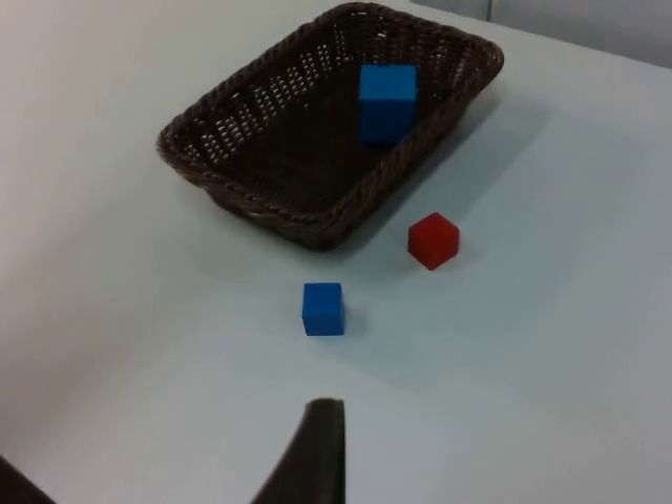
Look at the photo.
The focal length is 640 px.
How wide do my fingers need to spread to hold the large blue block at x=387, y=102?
5 cm
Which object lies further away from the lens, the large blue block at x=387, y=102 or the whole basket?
the large blue block
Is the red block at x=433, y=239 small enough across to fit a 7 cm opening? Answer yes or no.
yes
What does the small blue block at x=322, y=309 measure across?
3 cm
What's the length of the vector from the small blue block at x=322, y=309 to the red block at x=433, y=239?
11 cm
